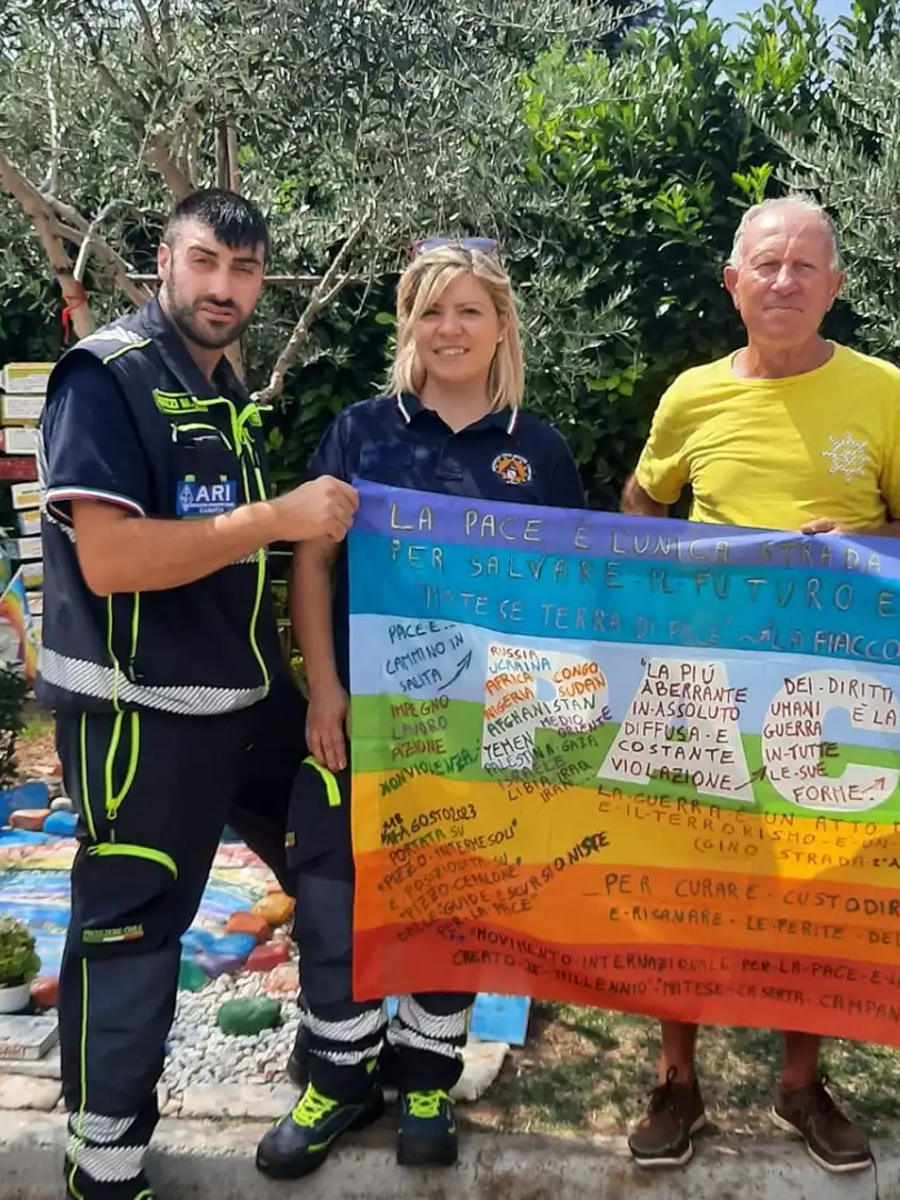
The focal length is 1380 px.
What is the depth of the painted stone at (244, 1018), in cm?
380.3
